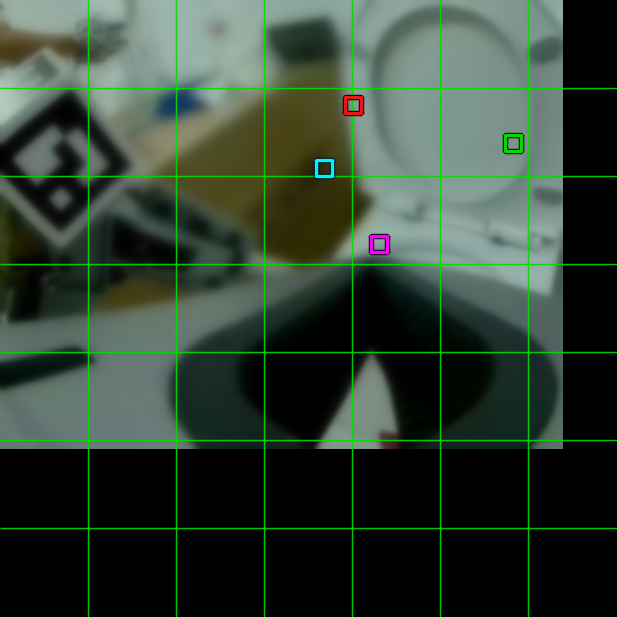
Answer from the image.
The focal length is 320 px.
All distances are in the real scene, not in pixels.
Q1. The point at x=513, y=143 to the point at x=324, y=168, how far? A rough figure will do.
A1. 50 cm.

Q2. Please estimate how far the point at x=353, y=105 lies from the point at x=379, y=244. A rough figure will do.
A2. 26 cm.

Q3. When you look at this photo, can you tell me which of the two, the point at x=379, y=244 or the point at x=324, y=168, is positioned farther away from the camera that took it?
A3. The point at x=324, y=168.

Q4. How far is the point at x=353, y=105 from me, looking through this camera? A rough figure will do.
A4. 49 cm.

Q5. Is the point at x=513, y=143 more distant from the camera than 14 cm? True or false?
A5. True.

